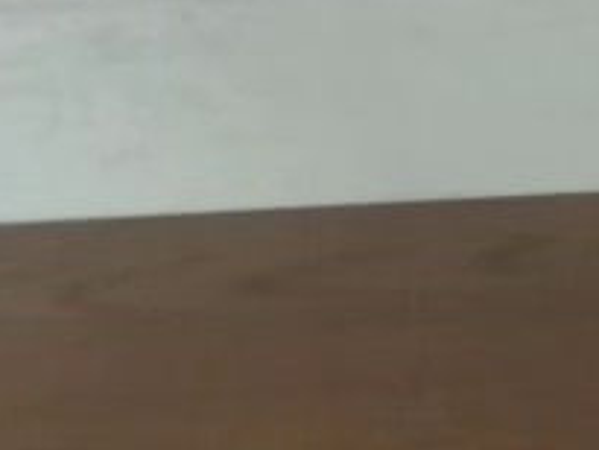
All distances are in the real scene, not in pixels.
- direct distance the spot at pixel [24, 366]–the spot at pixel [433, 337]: 20.7 cm
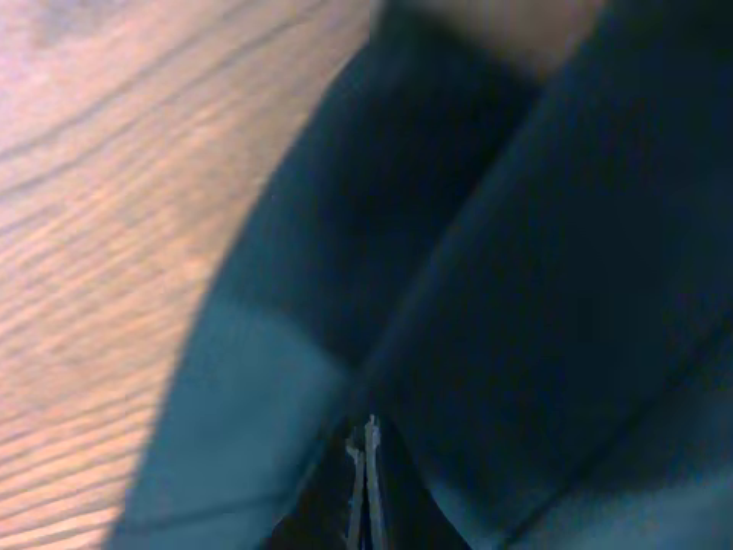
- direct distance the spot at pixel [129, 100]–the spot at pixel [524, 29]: 11.7 cm
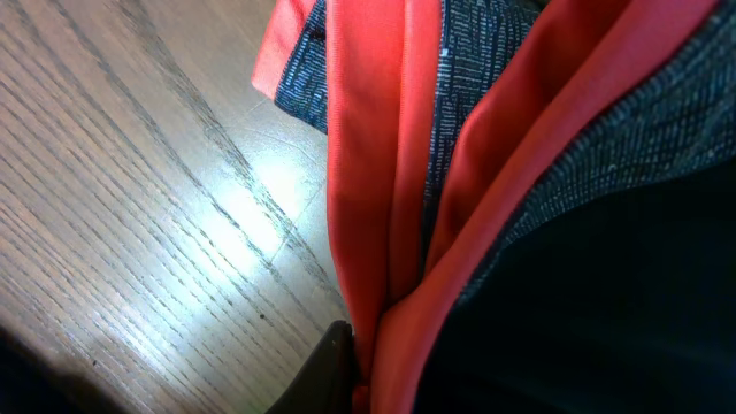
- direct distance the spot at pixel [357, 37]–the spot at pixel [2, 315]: 19.1 cm
